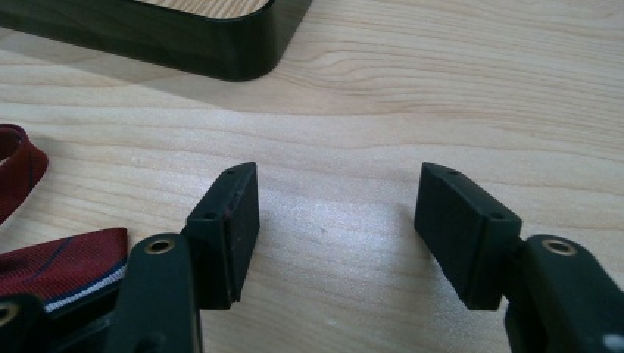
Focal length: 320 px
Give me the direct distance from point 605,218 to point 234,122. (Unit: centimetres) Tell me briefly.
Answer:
The actual distance between point 605,218 and point 234,122 is close to 13.9 centimetres.
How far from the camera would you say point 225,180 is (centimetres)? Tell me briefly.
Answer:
The distance from the camera to point 225,180 is 8.4 centimetres.
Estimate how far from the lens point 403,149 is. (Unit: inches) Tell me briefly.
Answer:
Along the camera's viewing axis, point 403,149 is 4.9 inches out.
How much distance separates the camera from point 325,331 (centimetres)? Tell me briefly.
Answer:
Point 325,331 is at a depth of 9.3 centimetres.
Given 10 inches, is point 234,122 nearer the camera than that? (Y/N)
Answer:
Y
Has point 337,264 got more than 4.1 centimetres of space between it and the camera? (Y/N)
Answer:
Y
